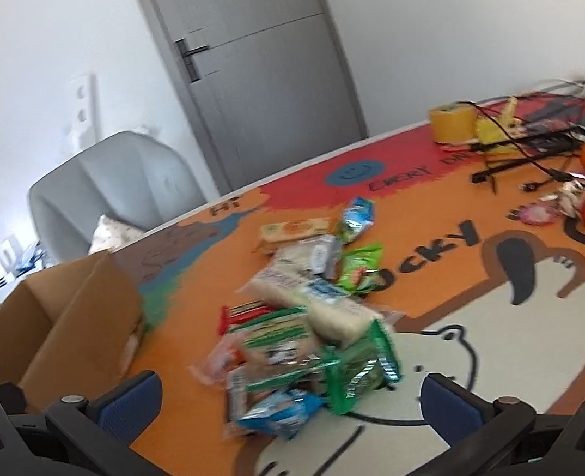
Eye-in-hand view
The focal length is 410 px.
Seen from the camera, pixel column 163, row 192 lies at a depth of 109.6 centimeters.
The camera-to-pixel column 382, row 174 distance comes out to 57.9 centimeters.
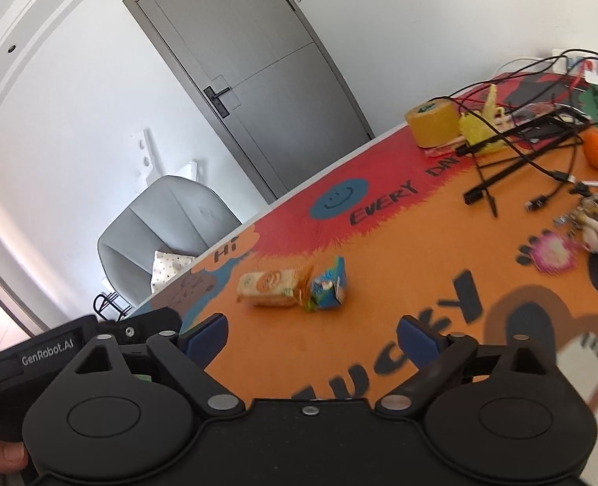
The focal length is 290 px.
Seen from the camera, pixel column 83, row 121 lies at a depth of 147.7 centimeters.
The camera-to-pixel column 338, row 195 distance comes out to 42.9 centimeters.
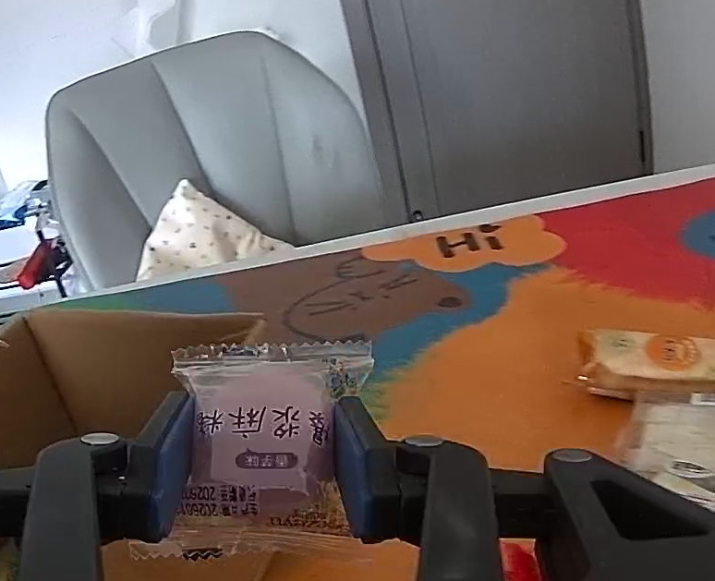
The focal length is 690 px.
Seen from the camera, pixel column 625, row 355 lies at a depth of 34.1 centimeters.
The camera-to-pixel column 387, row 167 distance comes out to 203.2 centimeters.
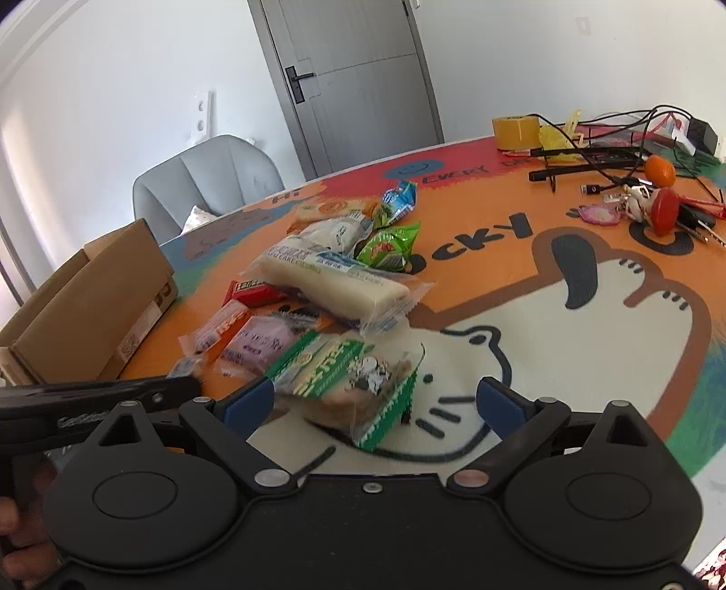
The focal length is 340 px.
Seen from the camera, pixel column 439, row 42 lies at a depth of 131.6 centimeters.
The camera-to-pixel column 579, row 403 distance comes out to 13.3 centimeters.
